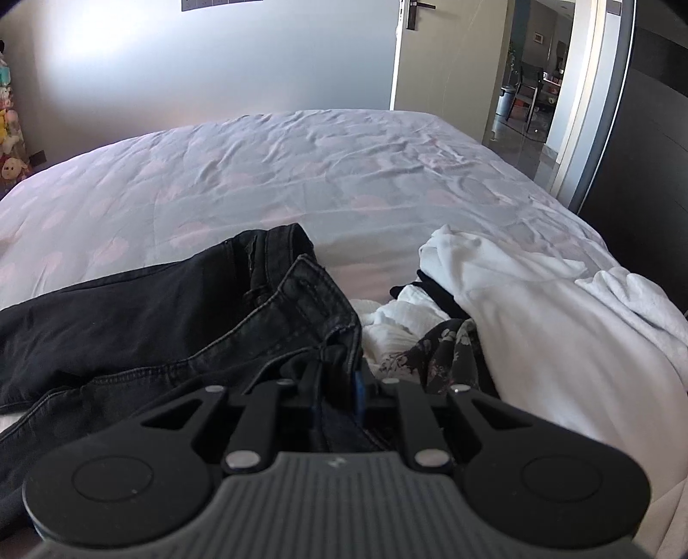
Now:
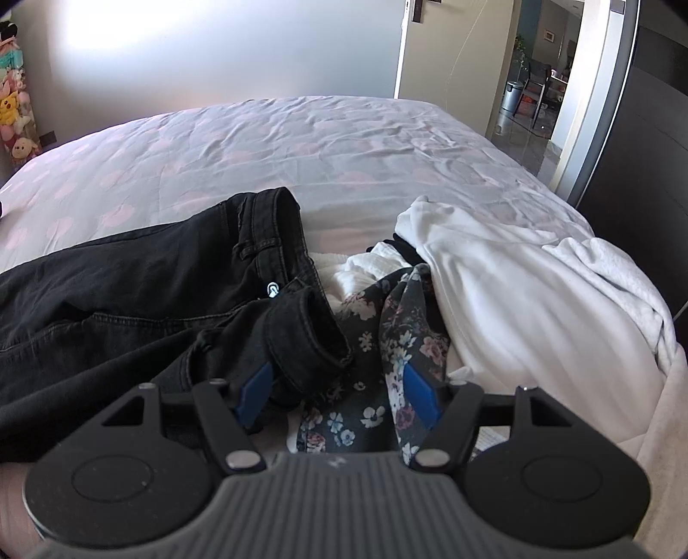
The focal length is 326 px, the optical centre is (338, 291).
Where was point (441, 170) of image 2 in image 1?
[455, 190]
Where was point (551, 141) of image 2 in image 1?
[547, 144]
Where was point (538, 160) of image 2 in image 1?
[534, 165]
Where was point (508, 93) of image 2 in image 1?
[501, 97]
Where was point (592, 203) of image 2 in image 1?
[593, 208]
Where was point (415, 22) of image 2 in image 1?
[409, 29]
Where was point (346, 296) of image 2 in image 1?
[383, 357]
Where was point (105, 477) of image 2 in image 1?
on the gripper
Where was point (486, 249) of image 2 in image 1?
[528, 293]
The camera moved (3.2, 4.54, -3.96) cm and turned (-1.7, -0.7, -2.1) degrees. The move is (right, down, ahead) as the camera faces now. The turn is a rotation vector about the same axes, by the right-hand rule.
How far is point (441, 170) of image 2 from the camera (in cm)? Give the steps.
Match in image 1: (455, 190)
Lens distortion: too large to triangulate
Depth ≈ 65.6 cm
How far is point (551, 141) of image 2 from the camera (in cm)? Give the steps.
Match in image 1: (547, 144)
Lens distortion: too large to triangulate
Depth ≈ 244.3 cm
